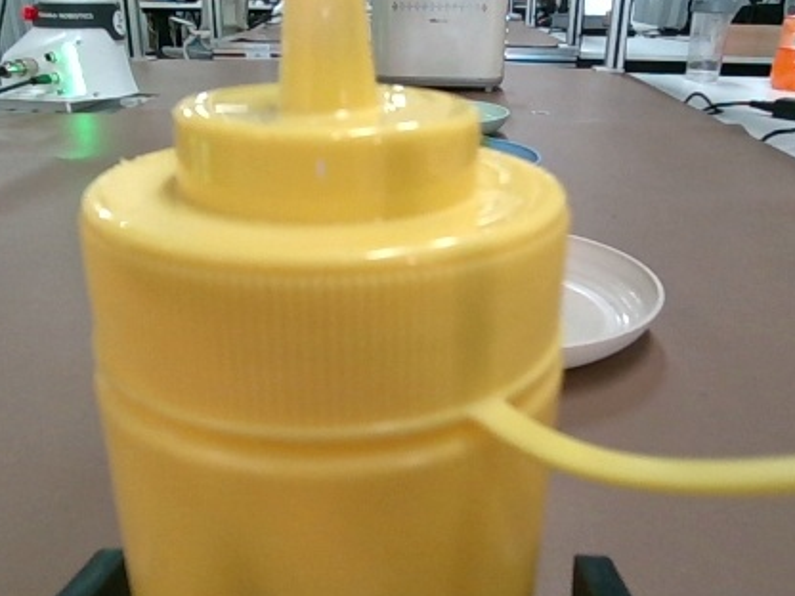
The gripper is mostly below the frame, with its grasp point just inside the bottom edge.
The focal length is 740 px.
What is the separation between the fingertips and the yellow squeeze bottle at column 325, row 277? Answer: About 4.0 inches.
